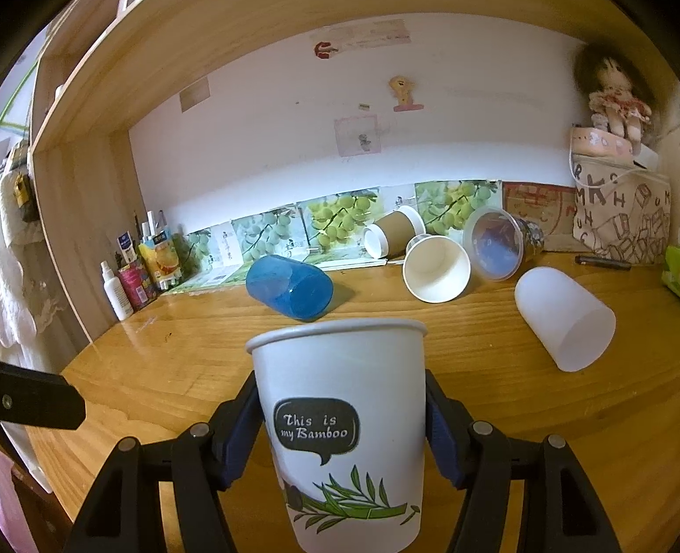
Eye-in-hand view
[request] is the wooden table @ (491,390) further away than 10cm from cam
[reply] Yes
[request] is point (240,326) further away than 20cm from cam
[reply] Yes
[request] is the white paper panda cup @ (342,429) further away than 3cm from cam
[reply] Yes
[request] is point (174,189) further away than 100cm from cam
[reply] No
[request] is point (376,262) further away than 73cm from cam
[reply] No
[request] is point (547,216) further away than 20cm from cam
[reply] Yes
